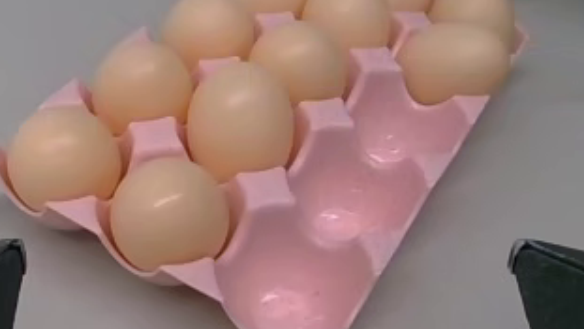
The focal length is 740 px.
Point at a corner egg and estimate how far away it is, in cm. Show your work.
Pixel: (239, 119)
Edge pixels: (223, 65), (251, 169)
Apparent size = √((251 − 223)² + (169 − 65)²) = 108 px
Actual size ≈ 3.9 cm
Depth = focal length × actual size ÷ apparent size = 740 × 3.9 ÷ 108 = 26.7 cm
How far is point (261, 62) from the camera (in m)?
0.275
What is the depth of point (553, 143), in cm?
32.4
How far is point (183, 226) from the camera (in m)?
0.220
